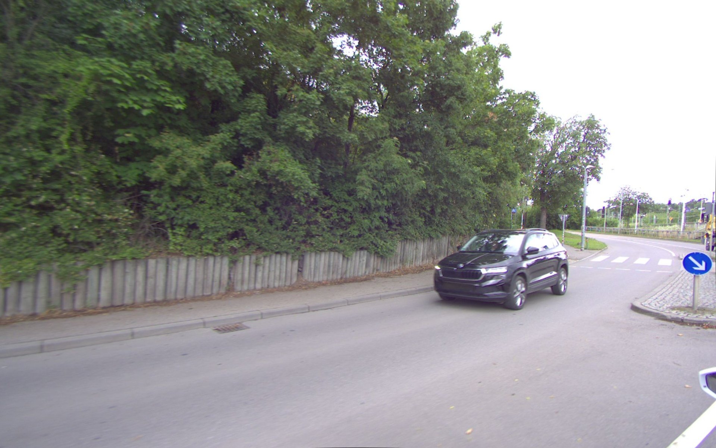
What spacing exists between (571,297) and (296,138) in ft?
24.2

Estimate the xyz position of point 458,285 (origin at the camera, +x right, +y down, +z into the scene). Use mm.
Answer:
(2136, 1240, 8052)

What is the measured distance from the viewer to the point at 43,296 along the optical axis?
5939 mm

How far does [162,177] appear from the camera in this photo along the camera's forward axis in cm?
675

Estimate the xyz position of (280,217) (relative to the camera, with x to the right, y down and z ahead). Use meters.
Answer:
(-1.93, -0.20, 8.79)

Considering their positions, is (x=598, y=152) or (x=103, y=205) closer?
(x=103, y=205)

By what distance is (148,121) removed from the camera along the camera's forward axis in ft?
22.9

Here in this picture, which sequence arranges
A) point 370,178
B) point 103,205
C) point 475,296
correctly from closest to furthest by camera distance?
1. point 103,205
2. point 475,296
3. point 370,178

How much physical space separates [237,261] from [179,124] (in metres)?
2.92

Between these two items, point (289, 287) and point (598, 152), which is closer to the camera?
point (289, 287)

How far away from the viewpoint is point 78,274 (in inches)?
244

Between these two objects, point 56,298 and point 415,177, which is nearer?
point 56,298

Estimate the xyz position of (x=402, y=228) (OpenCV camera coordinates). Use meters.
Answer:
(1.41, 0.06, 12.37)

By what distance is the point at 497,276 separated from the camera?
759 cm

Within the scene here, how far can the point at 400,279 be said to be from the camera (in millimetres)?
10369

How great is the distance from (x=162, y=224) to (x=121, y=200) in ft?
2.70

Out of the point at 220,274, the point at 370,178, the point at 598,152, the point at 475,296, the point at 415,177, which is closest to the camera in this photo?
the point at 220,274

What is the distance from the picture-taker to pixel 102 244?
6.61 metres

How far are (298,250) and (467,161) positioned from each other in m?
6.61

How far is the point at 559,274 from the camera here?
9.15 metres

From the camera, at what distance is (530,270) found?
8.02 meters

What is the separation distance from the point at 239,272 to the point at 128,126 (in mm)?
3446

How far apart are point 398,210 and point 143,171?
7.49 m
